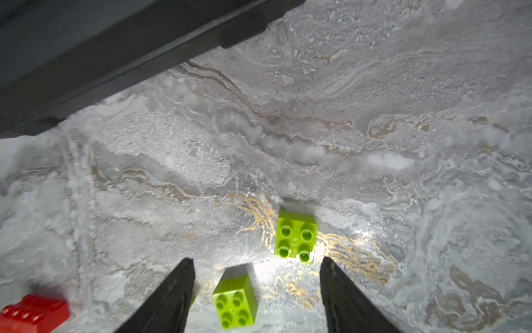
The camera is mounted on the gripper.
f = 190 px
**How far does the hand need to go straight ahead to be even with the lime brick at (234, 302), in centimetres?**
approx. 3.3 cm

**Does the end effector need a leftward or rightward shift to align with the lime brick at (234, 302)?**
left

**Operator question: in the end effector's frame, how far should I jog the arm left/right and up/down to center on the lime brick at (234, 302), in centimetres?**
left by 2.1 cm, down by 8.8 cm

